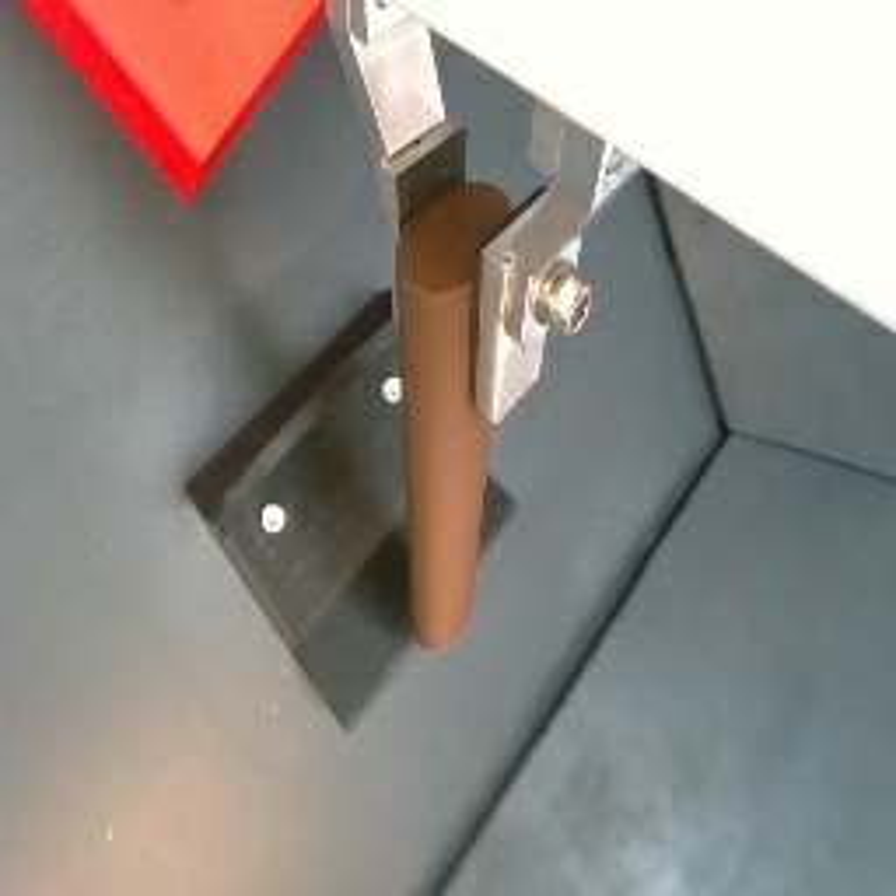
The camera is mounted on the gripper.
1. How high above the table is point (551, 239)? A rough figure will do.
18 cm
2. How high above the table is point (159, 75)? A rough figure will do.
5 cm
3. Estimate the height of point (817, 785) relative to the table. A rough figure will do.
10 cm
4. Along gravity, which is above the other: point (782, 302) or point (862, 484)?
point (862, 484)
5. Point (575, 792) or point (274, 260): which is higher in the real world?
point (575, 792)
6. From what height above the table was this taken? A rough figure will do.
26 cm
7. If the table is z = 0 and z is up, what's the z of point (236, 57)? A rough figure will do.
5 cm
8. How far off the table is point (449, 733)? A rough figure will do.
0 cm
